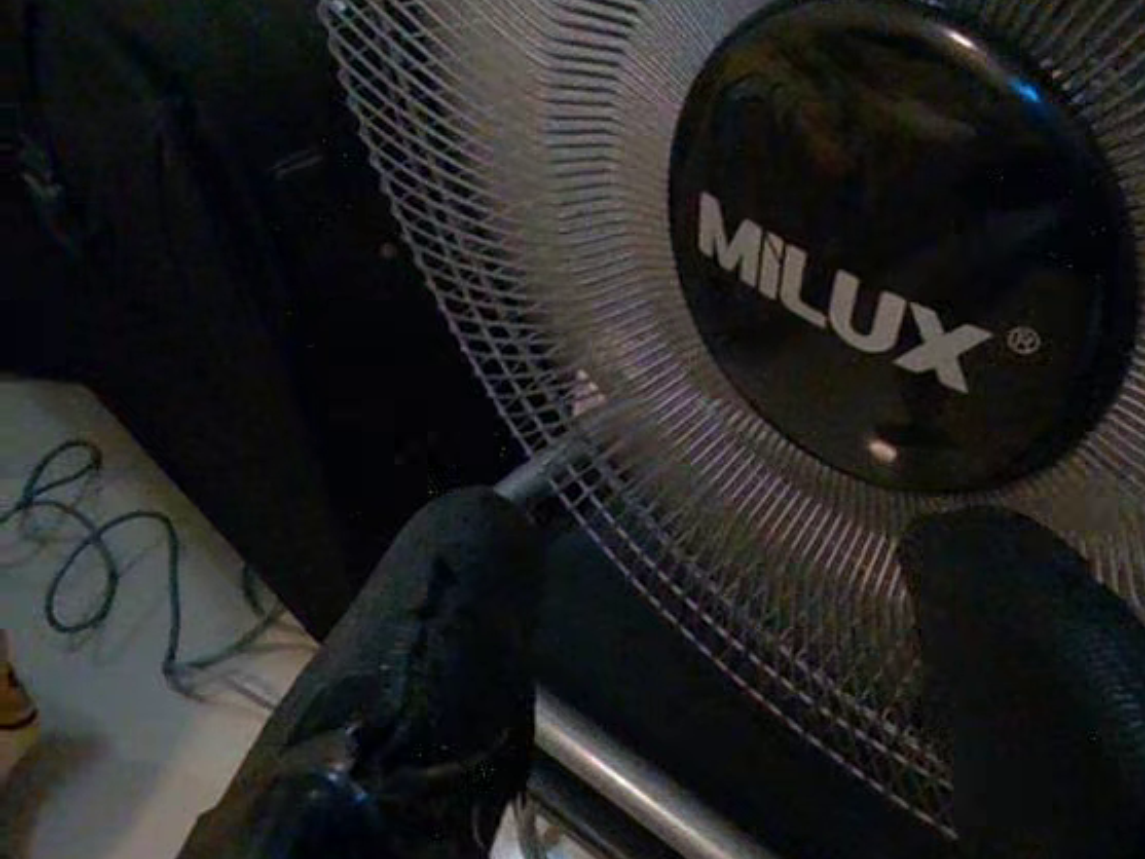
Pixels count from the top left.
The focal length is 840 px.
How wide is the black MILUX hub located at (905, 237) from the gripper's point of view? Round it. 9 cm
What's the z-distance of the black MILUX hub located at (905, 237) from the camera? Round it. 14 cm
